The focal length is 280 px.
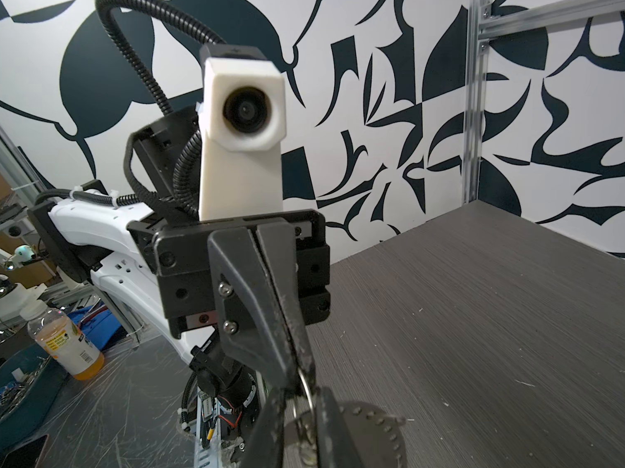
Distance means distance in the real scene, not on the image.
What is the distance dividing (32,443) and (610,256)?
46.31 inches

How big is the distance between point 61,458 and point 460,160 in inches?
44.44

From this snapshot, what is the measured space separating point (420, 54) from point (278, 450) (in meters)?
0.809

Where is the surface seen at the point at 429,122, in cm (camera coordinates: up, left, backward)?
(27.8, -31.1, -76.7)

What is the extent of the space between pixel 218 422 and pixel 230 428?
29mm

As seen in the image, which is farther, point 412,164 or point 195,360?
point 412,164

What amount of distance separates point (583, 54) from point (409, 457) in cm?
71.6

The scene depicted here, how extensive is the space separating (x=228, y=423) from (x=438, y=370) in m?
0.350

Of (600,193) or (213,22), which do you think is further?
(600,193)

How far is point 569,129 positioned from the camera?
0.599 m

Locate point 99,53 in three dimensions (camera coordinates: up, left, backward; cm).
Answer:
(30.6, 38.6, -49.4)

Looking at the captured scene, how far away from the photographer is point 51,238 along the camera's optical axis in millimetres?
350

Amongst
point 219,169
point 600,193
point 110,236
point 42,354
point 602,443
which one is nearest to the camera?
point 219,169

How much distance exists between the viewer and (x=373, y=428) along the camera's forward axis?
0.246 feet

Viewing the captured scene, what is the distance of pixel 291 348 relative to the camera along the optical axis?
0.100 metres

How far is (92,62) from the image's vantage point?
495 mm

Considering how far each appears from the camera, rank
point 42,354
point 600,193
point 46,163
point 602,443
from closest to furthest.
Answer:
1. point 602,443
2. point 46,163
3. point 600,193
4. point 42,354

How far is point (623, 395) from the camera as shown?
1.240 ft

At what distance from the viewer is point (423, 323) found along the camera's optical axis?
536 millimetres

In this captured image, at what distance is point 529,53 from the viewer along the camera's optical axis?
62.2 cm

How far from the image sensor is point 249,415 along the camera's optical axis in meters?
0.448

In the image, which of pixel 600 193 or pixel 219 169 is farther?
pixel 600 193

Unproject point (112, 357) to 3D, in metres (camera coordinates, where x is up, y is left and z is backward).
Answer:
(-0.284, 0.490, -0.650)
